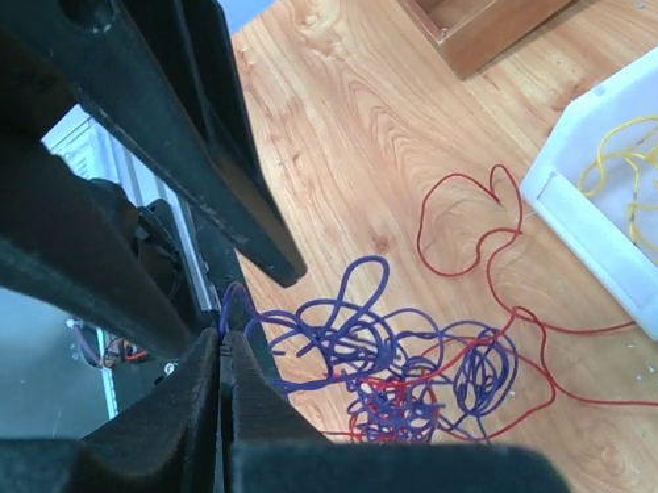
the spot at 592,341 vs the spot at 191,175 closest	spot at 191,175
est. distance the spot at 190,413 to the spot at 255,86 (cm)	54.3
the spot at 83,216 camera distance (cm)	14.4
the spot at 255,86 depth estimate (cm)	59.0
the spot at 100,97 distance to camera (cm)	10.1
more remote of the spot at 190,413 and the spot at 437,396	spot at 437,396
measured distance the spot at 437,396 to the spot at 83,216 (cm)	29.2
line length the spot at 191,175 to the spot at 592,341 (cm)	31.2
